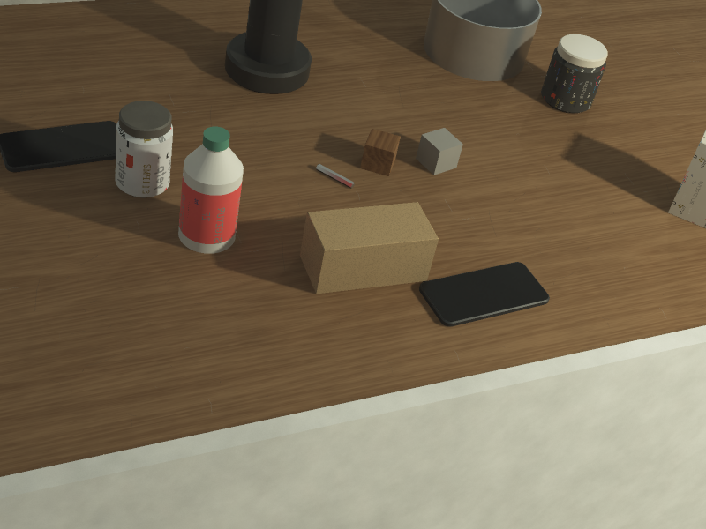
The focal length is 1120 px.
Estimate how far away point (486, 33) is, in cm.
168.4
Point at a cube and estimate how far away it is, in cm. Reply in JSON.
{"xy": [439, 151], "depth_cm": 151.4}
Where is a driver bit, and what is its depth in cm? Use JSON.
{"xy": [335, 175], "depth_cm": 149.1}
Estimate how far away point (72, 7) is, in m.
1.709
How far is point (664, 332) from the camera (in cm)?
137.5
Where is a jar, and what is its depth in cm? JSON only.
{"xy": [143, 149], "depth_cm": 134.9}
